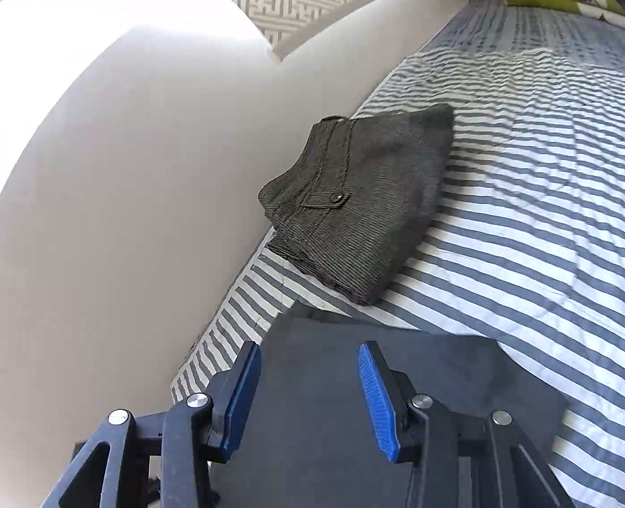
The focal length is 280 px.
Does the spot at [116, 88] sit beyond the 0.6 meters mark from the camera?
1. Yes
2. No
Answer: 2
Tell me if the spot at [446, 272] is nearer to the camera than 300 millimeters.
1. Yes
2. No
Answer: 1
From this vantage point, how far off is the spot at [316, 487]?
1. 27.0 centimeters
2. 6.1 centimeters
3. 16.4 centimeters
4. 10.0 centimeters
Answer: 3
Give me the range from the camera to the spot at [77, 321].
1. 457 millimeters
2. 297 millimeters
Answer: 2
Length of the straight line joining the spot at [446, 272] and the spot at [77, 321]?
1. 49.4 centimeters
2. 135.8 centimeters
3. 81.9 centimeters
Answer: 1
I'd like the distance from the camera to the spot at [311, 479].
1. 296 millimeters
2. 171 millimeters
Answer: 2
